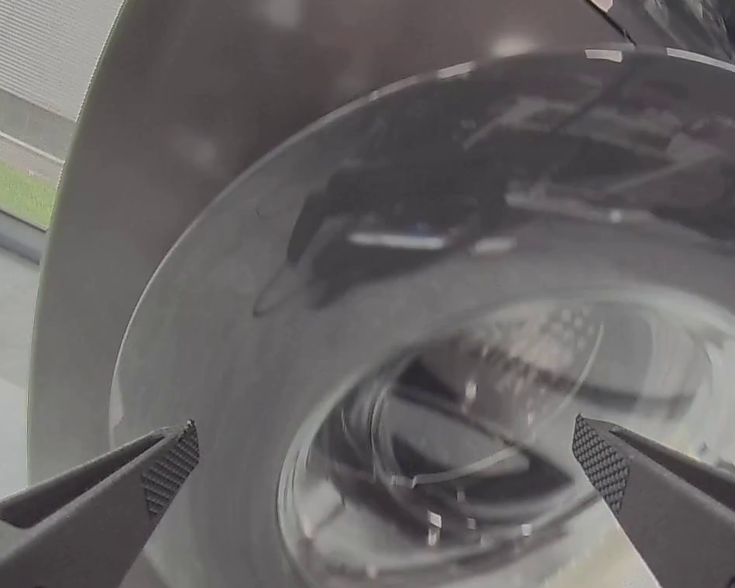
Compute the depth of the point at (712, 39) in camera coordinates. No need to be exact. 0.15 metres, roughly.
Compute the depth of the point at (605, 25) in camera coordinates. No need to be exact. 0.15 metres, roughly.
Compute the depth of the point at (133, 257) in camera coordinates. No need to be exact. 0.17 metres, roughly.
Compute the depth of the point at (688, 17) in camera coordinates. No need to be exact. 0.15 metres, roughly.
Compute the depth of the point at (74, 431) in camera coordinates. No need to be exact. 0.21 metres, roughly.
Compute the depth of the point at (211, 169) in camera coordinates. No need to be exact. 0.16 metres, roughly.
